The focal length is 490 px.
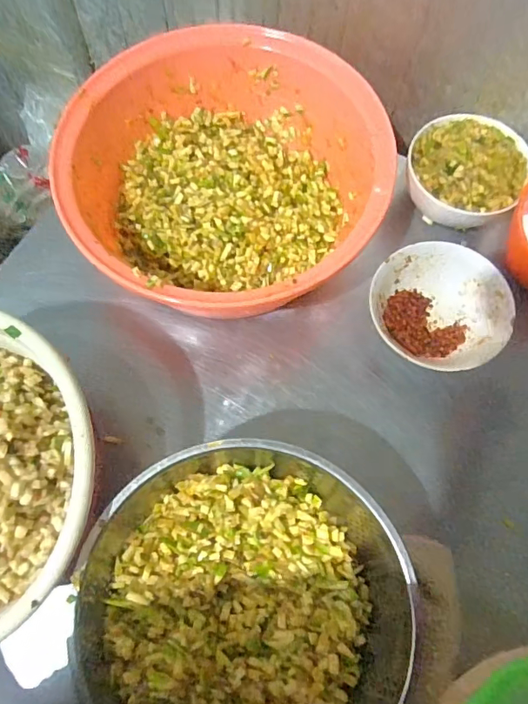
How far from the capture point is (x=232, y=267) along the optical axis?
1.819ft

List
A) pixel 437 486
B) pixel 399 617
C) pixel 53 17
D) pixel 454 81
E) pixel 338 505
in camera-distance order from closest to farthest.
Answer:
pixel 399 617, pixel 338 505, pixel 437 486, pixel 454 81, pixel 53 17

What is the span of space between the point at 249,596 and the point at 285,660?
0.183 ft

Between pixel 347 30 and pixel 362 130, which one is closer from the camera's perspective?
pixel 362 130

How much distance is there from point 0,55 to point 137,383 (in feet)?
2.789

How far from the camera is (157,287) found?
44.4cm

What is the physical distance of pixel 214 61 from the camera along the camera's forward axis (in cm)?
57.3

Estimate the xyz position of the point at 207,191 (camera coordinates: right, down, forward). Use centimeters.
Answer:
(-6.6, -18.3, 57.1)

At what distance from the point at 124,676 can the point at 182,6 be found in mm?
770

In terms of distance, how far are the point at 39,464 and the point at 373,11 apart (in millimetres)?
575

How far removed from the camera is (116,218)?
0.566m

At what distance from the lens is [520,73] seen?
0.546 m

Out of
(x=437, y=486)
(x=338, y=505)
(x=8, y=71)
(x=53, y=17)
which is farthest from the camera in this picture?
(x=8, y=71)

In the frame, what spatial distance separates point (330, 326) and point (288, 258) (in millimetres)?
91

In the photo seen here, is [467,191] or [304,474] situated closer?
[304,474]

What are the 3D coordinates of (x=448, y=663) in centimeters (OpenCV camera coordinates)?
(15.1, 25.7, 39.5)

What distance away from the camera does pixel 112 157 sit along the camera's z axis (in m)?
0.567

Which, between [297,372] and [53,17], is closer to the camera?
[297,372]

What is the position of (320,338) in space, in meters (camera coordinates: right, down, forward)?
(0.064, -0.014, 0.564)

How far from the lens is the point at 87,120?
0.516 metres

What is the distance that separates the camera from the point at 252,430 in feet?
1.722

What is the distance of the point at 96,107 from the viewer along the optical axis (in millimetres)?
523

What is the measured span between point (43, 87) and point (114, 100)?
1.894ft
